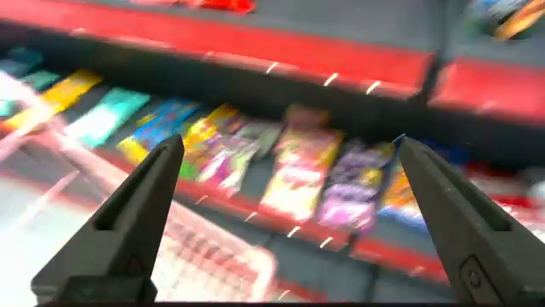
1. How much distance separates the camera from the snack packets near (298, 170) (cm)? Roughly is fine.
65 cm.
2. I want to know how far the point at (450, 51) is from the camera. [cm] Roughly is fine.
27 cm.
3. Give the depth of the point at (278, 191) relative to the camera. [cm] Roughly is fine.
64 cm.
4. How far are the point at (450, 51) and the snack packets near (298, 170) from each other (cm)? Roughly is fine.
42 cm.
5. does the point at (65, 65) sit further than 50 cm away from the lens
Return a boolean.
True
6. How much more distant than the point at (198, 49) is the point at (333, 191) (cm)? Roughly is fine.
29 cm.
